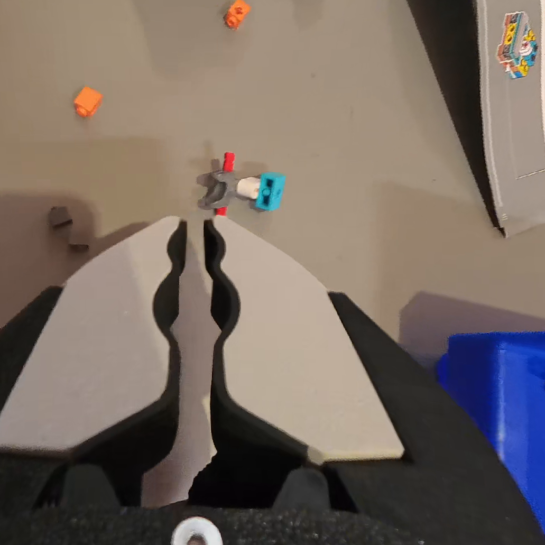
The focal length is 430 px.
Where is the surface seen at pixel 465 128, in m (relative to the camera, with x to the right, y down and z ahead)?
(0.106, -0.084, 0.263)

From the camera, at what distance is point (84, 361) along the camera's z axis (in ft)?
0.242

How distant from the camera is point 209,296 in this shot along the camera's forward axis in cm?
19.4

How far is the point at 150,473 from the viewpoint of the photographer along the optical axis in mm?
176

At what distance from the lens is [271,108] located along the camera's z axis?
21.7 centimetres

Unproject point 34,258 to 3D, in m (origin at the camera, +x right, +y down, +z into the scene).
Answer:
(-0.102, -0.006, 0.166)

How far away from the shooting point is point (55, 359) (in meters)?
0.073

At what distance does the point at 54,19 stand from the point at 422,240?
8.45 inches

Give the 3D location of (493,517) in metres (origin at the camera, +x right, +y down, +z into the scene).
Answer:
(0.028, 0.033, 0.066)

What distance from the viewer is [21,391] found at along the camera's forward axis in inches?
2.62

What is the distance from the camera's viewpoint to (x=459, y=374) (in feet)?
0.649

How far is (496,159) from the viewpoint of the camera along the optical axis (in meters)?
0.254

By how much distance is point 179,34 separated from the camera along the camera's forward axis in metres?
0.202
